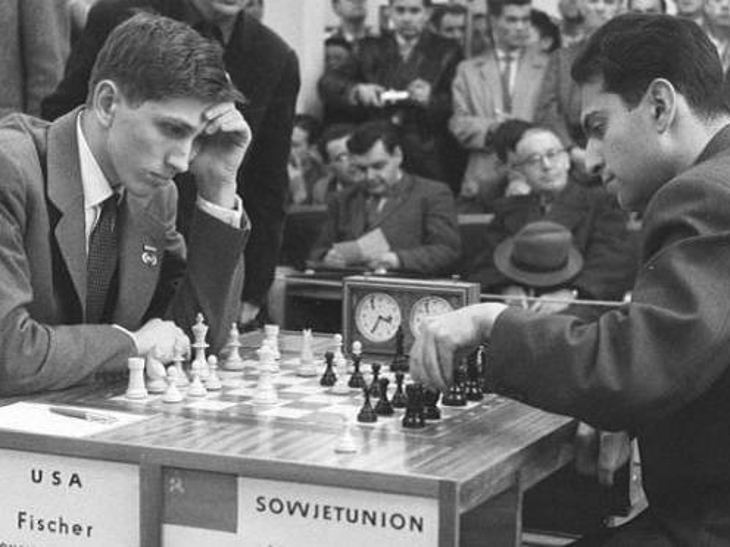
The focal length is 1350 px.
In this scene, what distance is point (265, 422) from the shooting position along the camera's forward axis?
240 centimetres

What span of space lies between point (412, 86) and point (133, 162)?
4.57 m

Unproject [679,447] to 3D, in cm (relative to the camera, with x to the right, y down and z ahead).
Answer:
(52, 29, 225)

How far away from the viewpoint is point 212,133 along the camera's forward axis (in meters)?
3.21

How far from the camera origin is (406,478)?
199cm

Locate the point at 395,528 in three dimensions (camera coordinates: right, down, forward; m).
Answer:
(0.05, 0.38, 2.02)

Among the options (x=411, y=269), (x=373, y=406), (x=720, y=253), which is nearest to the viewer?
(x=720, y=253)

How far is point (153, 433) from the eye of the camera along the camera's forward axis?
2279mm

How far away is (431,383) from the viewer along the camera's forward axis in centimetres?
237

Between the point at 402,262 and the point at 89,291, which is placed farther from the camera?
the point at 402,262

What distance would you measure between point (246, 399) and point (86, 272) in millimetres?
461

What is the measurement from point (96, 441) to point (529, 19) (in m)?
5.27

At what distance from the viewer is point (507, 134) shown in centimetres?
645

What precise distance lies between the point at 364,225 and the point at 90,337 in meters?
3.82

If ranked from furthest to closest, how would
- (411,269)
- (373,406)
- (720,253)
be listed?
(411,269), (373,406), (720,253)

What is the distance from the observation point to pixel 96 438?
2.21 meters

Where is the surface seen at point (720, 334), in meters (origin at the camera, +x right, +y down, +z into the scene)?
(0.55, 0.09, 2.07)

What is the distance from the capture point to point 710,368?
2.09 meters

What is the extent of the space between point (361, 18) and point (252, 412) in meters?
5.91

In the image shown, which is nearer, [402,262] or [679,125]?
[679,125]

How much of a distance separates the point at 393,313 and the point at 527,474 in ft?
2.87

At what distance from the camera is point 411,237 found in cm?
637
